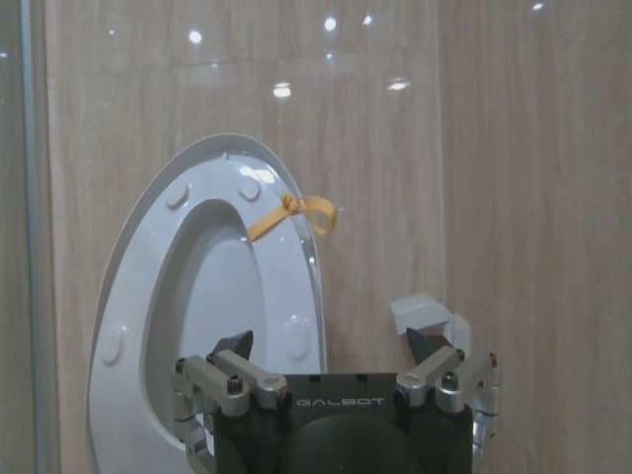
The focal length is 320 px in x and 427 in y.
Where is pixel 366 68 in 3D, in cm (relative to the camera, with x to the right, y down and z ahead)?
(12.7, -34.5, 83.7)

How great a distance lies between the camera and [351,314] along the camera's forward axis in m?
0.80

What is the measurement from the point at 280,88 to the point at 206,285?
1.554ft

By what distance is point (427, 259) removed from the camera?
79.1 centimetres

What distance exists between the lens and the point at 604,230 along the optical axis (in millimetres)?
364

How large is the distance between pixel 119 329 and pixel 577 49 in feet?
2.35

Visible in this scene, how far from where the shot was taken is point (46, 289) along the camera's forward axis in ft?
2.83

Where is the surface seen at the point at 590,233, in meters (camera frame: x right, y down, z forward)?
(0.330, -0.010, 0.385)

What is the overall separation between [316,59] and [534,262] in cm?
62.7

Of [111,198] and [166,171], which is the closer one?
[166,171]

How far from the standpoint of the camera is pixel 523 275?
0.53m

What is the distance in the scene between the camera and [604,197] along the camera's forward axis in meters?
0.36

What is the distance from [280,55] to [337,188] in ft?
1.02

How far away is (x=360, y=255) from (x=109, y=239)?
2.208 feet

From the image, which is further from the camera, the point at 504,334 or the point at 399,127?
the point at 399,127

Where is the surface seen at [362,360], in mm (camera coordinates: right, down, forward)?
(109, 215, 786)

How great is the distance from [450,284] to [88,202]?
0.97 meters

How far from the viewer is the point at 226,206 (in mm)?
578

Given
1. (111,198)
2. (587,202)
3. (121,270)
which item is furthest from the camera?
(111,198)

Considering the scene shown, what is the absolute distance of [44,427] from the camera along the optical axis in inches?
32.95

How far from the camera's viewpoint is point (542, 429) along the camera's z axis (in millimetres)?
476

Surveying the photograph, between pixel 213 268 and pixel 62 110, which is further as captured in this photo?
pixel 62 110

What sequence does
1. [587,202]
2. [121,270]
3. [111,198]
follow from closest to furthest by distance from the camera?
[587,202] < [121,270] < [111,198]
